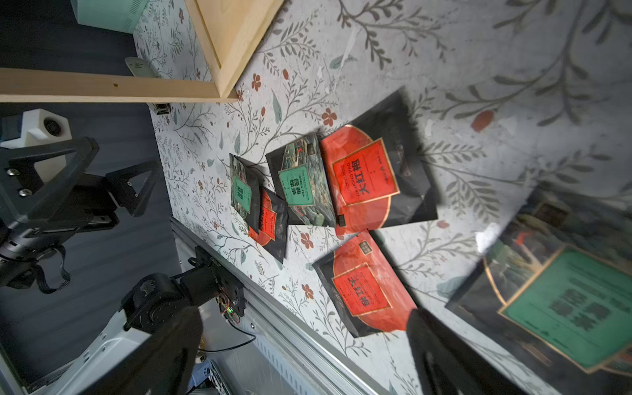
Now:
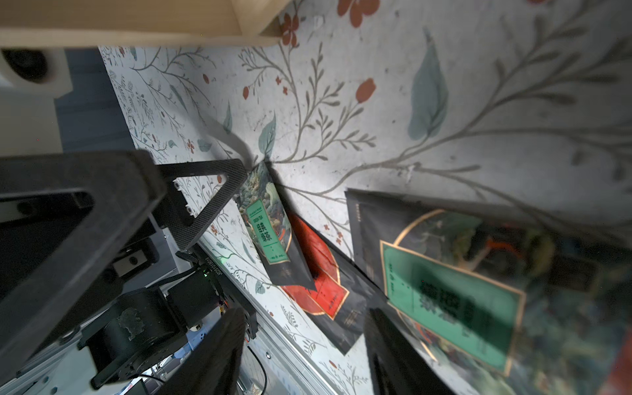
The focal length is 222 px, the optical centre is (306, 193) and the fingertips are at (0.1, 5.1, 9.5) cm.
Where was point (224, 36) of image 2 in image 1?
[211, 99]
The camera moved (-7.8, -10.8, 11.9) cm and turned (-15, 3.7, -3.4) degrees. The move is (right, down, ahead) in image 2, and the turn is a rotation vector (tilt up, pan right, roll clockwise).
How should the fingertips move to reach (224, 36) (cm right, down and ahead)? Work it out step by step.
Match in image 1: (211, 99)
Lens distortion: small, but non-square pixels can throw off triangulation
Depth ≈ 8.6 cm
Right of the camera ≈ -3.2 cm
Down from the camera ≈ -5.7 cm
Offset = (right, down, depth) − fingertips = (-3.2, -5.7, 8.6) − (0.1, 5.1, 9.5) = (-3.3, -10.8, -0.9) cm
Would closing now pinch that exact spot? no
